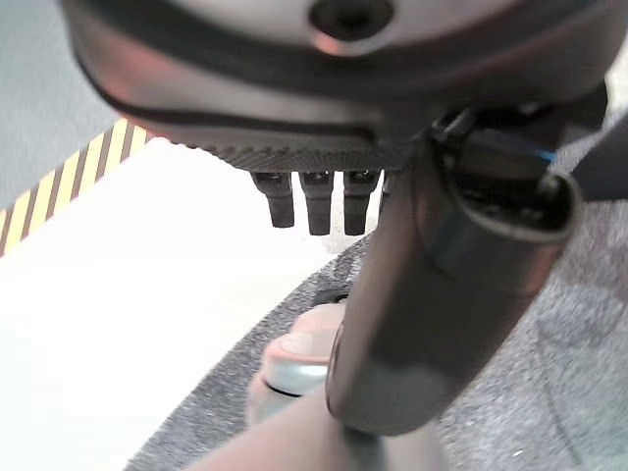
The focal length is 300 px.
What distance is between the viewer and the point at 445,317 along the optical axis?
7.1 cm

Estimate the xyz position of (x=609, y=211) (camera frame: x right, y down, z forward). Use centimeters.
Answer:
(47.7, -6.2, 50.3)

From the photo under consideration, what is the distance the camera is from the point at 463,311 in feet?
0.224

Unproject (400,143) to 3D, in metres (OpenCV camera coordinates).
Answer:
(0.015, -0.022, 0.062)

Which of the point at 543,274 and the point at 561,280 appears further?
the point at 561,280

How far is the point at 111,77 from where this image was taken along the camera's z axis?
5.2 cm

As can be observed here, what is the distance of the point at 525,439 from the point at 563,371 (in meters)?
0.123

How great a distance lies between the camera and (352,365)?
98mm

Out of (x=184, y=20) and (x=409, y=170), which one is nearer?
(x=184, y=20)

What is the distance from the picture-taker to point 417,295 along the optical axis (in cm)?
7.1

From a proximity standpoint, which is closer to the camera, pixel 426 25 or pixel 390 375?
pixel 426 25

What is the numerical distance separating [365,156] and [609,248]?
24.79 inches

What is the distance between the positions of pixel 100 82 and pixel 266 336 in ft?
1.618

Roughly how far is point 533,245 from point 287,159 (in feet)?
0.196

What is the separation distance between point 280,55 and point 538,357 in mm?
591

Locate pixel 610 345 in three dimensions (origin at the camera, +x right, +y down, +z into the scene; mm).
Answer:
(456, 159, 477)

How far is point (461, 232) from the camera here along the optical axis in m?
0.056

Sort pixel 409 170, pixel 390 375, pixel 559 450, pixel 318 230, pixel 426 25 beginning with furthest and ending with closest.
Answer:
pixel 559 450
pixel 318 230
pixel 390 375
pixel 409 170
pixel 426 25

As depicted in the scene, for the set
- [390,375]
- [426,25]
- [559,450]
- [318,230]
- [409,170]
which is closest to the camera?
[426,25]

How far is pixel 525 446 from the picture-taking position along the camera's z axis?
46.3cm

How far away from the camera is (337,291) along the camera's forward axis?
1.683 ft

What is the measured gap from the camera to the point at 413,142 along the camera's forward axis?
6.2cm

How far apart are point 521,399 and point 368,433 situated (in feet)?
1.617
